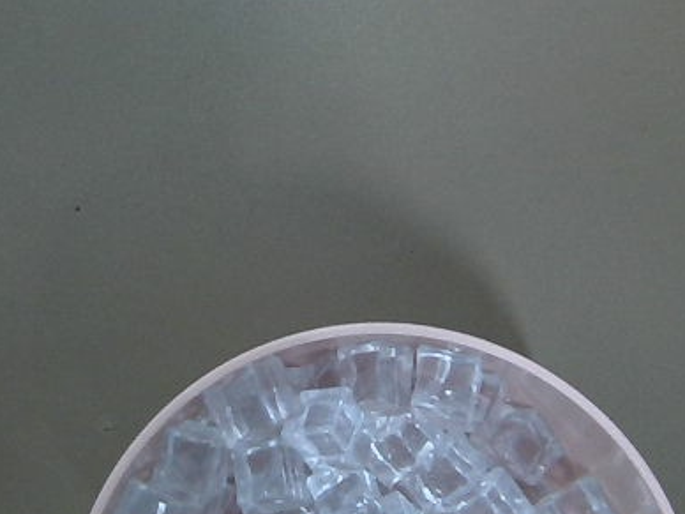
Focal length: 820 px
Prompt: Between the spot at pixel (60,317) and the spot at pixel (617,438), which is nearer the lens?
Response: the spot at pixel (617,438)

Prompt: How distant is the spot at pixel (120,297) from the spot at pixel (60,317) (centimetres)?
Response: 2.7 centimeters

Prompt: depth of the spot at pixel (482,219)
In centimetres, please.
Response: 35.5 centimeters

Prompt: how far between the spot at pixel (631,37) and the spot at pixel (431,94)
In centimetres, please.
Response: 8.9 centimeters

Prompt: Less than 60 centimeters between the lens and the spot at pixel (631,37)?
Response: yes

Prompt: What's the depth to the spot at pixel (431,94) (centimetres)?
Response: 35.3 centimeters

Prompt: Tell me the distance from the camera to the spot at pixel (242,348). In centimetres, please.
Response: 35.3 centimeters

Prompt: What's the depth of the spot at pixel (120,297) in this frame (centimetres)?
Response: 35.0 centimeters

